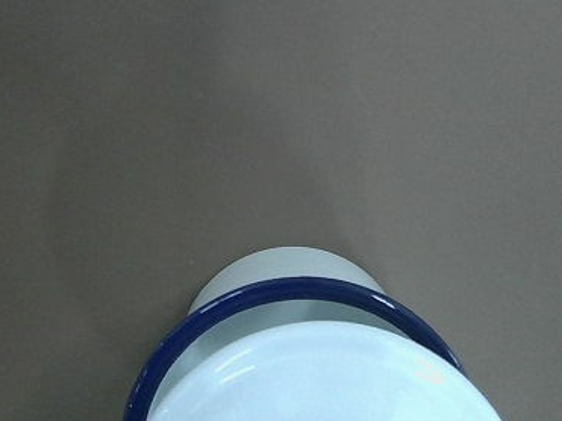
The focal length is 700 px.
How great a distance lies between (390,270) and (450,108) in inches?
2.95

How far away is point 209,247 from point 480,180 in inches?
4.76

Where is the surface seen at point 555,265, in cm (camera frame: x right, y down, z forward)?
(12.0, 2.4, 31.0)

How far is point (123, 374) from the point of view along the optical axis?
0.310 m

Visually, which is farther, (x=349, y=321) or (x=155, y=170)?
(x=155, y=170)

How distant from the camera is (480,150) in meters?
0.304

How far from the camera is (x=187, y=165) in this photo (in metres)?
0.302

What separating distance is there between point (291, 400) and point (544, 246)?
0.175 m

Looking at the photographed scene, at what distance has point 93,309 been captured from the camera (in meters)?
0.307

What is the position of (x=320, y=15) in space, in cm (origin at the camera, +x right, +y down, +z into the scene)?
(1.7, -8.3, 29.7)

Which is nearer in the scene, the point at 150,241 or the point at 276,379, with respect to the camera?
the point at 276,379

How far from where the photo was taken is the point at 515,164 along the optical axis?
0.999 feet

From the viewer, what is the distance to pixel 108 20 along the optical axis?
0.295 metres

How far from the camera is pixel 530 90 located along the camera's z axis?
301 millimetres

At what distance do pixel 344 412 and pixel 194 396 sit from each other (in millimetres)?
38

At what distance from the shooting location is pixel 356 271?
0.969ft

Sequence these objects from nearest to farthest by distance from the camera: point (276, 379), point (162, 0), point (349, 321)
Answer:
1. point (276, 379)
2. point (349, 321)
3. point (162, 0)

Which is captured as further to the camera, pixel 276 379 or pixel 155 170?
pixel 155 170

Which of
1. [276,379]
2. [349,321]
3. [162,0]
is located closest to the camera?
[276,379]

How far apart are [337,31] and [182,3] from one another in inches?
2.63

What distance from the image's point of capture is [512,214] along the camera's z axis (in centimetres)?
30.7

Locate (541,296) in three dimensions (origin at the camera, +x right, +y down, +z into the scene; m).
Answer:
(0.114, 0.037, 0.311)

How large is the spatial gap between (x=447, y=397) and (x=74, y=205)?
183mm
